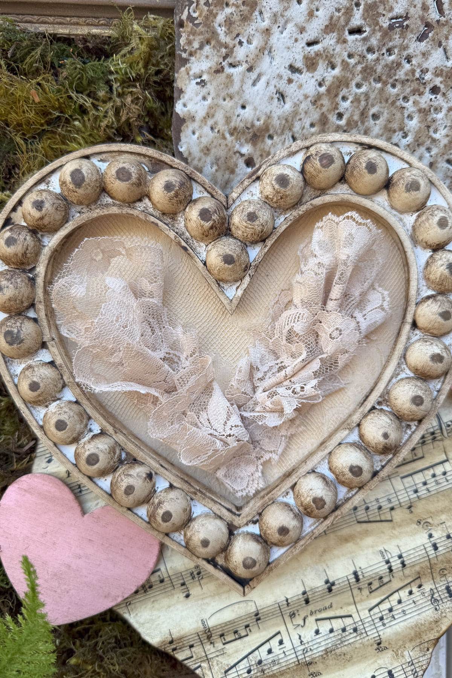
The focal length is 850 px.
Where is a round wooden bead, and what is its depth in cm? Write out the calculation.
Pixel: (351, 464)
Endpoints: (334, 448), (367, 481)
Span in the image = √((367 − 334)² + (481 − 448)²) = 47 px
Real span ≈ 1.6 cm
Depth = focal length × real span / span in the image = 850 × 1.6 / 47 = 28.9 cm
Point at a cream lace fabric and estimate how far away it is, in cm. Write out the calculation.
Pixel: (185, 375)
Endpoints: (74, 356), (384, 318)
Span in the image = √((384 − 74)² + (356 − 318)²) = 312 px
Real span ≈ 11.2 cm
Depth = focal length × real span / span in the image = 850 × 11.2 / 312 = 30.5 cm
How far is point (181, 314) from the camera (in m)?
0.317
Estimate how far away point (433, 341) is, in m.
0.297
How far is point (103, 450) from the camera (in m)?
0.301
